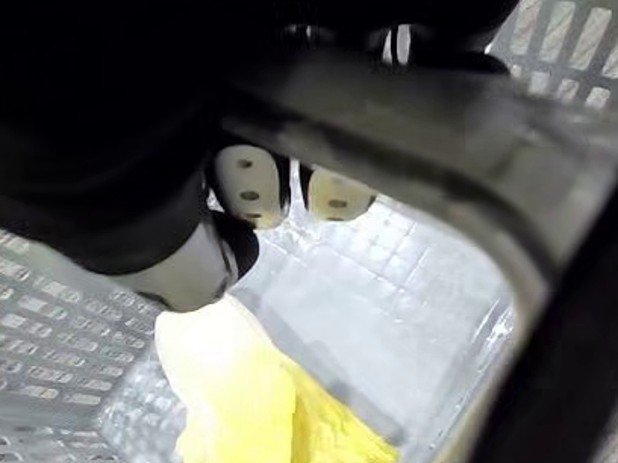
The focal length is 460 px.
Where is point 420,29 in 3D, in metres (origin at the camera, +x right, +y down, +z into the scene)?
(0.017, -0.032, 0.075)

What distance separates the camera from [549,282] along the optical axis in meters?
0.058

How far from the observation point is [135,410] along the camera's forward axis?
0.338m

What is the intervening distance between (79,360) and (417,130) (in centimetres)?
32.2

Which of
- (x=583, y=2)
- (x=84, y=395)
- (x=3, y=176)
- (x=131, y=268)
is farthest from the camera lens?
(x=84, y=395)

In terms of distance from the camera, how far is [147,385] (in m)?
0.342

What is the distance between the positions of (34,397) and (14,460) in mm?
50

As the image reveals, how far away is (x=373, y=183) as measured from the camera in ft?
0.229

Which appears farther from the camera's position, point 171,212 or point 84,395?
point 84,395

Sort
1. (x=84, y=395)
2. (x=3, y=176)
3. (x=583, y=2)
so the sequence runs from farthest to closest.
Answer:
(x=84, y=395) > (x=583, y=2) > (x=3, y=176)

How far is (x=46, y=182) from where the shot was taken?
59mm

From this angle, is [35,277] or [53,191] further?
[35,277]

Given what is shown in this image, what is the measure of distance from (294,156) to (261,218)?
39 millimetres

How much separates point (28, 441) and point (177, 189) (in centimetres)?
28.4

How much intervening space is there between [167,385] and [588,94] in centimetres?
31.4

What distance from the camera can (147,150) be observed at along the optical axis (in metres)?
0.064

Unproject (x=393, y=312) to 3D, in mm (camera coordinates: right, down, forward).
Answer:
(62, 60, 349)

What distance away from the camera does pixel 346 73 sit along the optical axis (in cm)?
6.8

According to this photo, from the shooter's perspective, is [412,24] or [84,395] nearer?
[412,24]

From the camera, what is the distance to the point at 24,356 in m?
0.274

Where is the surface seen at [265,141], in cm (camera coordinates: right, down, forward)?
(-0.7, -1.5, 7.7)

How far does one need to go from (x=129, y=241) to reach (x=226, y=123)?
0.026 metres

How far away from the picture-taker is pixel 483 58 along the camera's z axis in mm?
83
